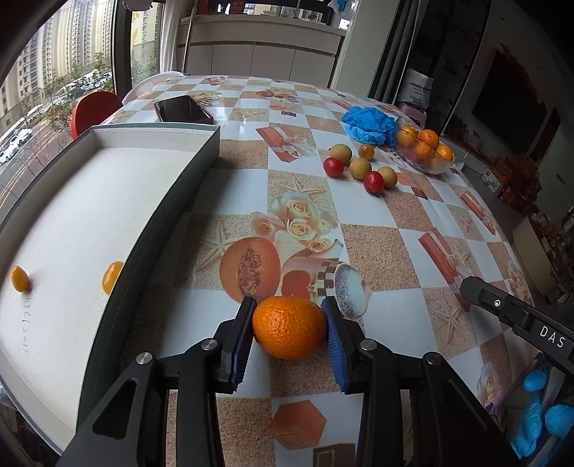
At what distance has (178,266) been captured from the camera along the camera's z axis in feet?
0.452

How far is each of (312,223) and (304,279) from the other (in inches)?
2.11

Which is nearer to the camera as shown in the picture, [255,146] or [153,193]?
[153,193]

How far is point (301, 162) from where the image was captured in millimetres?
239

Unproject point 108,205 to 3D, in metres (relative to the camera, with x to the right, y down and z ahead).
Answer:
(-0.166, -0.037, 0.151)

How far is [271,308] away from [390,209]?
0.600 ft

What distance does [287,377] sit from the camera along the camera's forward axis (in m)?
0.110

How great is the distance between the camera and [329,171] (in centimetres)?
22.6

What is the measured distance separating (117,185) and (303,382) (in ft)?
0.771

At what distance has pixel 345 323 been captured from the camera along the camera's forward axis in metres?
0.095

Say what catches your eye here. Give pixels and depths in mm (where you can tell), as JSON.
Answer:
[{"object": "blue bag", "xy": [369, 124], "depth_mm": 312}, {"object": "dark box", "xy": [150, 230], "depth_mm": 118}, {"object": "phone", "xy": [183, 109], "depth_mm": 279}, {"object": "red chair", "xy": [93, 111]}]

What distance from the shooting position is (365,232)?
0.190m

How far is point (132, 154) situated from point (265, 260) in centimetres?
21.4

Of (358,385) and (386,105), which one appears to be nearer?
(358,385)

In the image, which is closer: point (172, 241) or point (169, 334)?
point (169, 334)

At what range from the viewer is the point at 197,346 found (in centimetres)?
7.6

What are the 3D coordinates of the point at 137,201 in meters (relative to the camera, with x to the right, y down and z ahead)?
(-0.135, -0.039, 0.160)

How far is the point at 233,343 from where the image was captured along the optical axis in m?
0.079
